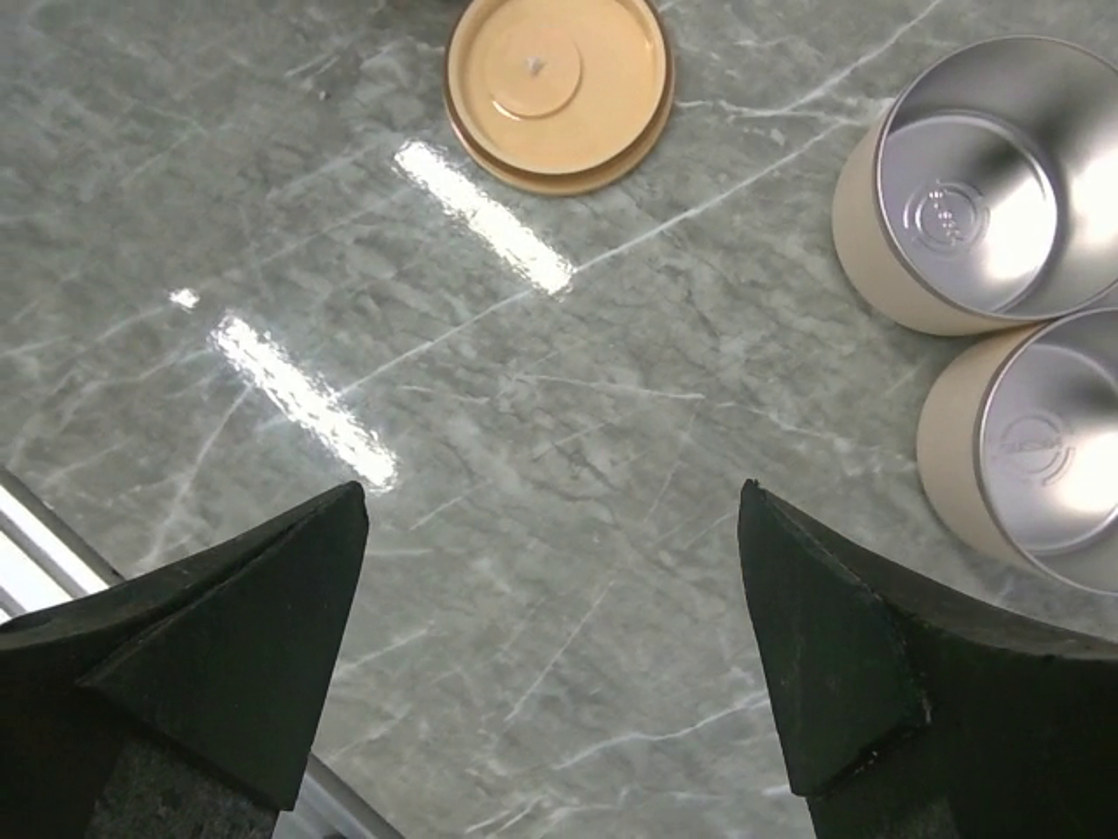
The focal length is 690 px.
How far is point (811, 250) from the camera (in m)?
0.338
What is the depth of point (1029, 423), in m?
0.324
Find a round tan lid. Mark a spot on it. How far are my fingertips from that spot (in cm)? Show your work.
Where the fingertips would meet: at (547, 501), depth ≈ 14.9 cm
Round tan lid: at (556, 83), depth ≈ 33.3 cm
Forward = object depth − fingertip depth = 33.3 − 14.9 = 18.4 cm
Right of the fingertips ≈ -0.2 cm
Down from the fingertips ≈ -18.0 cm
Straight-line distance = √(forward² + right² + down²) = √(18.4² + (-0.2)² + (-18.0)²) = 25.7 cm
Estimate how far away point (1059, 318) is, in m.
0.268
